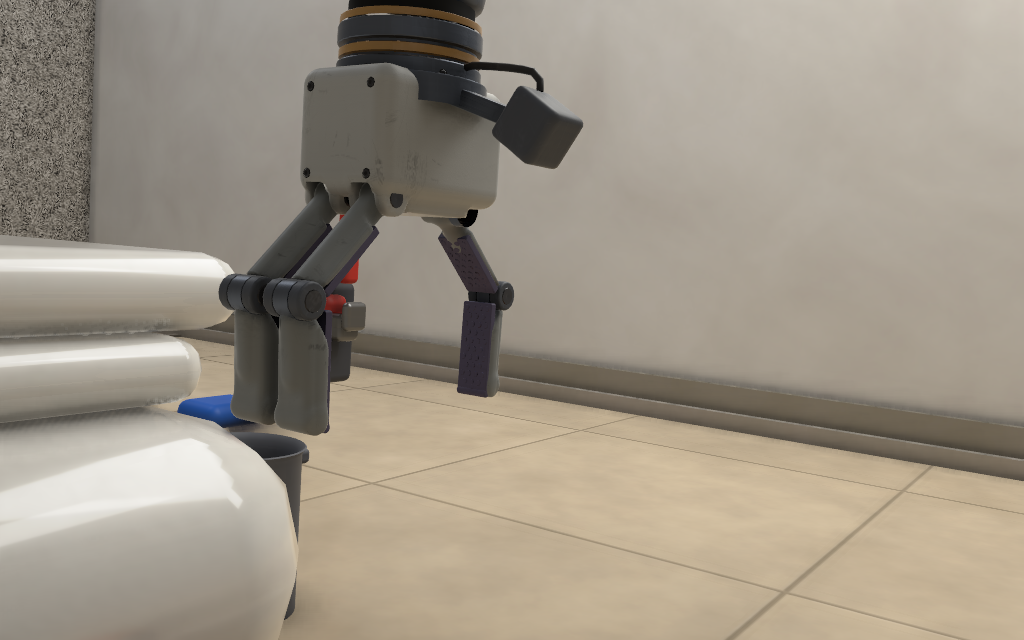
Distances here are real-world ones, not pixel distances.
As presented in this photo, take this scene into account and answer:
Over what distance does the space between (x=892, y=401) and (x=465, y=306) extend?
151.6 centimetres

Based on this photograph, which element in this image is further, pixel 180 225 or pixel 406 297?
pixel 180 225

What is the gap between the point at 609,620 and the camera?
88.3cm

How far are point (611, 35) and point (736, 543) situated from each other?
132.1 cm

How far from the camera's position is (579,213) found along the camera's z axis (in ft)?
7.061

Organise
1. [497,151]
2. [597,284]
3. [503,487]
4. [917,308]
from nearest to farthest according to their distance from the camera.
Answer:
[497,151]
[503,487]
[917,308]
[597,284]

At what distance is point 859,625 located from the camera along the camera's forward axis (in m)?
0.911

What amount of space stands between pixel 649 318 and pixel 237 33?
1620mm

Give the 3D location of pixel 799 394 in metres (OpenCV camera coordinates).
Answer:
(0.585, 0.152, 1.875)

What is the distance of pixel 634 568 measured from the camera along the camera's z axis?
1.034 metres

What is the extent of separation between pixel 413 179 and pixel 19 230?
10.330ft

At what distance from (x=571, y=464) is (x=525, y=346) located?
2.457 ft

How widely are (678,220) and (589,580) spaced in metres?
1.174

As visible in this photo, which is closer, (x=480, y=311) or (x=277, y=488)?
(x=480, y=311)

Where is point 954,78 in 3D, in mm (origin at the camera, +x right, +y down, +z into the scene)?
(816, -445, 1699)

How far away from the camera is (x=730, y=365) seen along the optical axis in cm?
195.6

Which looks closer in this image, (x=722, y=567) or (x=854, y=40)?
(x=722, y=567)

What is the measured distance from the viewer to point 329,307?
158.4 centimetres

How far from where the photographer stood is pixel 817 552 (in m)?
1.136

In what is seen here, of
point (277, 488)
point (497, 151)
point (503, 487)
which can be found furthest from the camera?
point (503, 487)

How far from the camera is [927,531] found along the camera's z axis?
1.261m

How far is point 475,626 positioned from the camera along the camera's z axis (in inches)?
33.41

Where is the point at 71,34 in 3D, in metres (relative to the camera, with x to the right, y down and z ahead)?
(-1.511, -0.979, 3.159)
